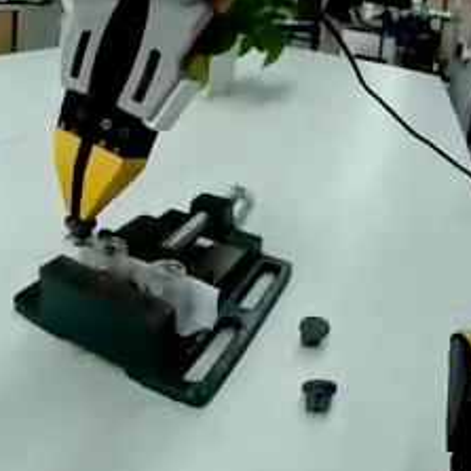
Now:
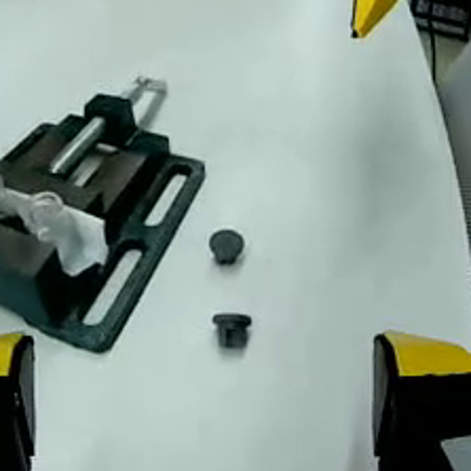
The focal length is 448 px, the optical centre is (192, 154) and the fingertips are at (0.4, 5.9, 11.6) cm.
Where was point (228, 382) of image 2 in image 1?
[313, 438]
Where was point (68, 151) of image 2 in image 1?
[177, 235]
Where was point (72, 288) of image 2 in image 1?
[181, 347]
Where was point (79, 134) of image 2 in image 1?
[185, 224]
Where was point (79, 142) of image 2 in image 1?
[186, 230]
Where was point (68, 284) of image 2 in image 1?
[178, 343]
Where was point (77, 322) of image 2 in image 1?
[178, 378]
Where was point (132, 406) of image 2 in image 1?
[226, 454]
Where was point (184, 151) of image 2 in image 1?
[273, 253]
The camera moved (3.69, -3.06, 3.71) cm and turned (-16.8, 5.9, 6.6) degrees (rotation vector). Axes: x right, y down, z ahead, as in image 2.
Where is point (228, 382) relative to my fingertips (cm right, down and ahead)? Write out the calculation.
In image 1: (313, 438)
Lens distortion: too large to triangulate
Depth by eye ~ 19.5 cm
Right of the camera ~ 1.7 cm
Down from the camera ~ 11.0 cm
Offset = (right, down, depth) - fingertips = (1.7, 11.0, 19.5) - (0.4, 5.9, 11.6) = (1.3, 5.1, 7.9) cm
Between the fingers? no
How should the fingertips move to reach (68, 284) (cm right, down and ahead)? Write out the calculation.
In image 1: (178, 343)
Lens distortion: too large to triangulate
Depth by eye ~ 20.8 cm
Right of the camera ~ -6.1 cm
Down from the camera ~ 6.4 cm
Offset = (right, down, depth) - fingertips = (-6.1, 6.4, 20.8) - (0.4, 5.9, 11.6) = (-6.5, 0.5, 9.2) cm
Between the fingers? no
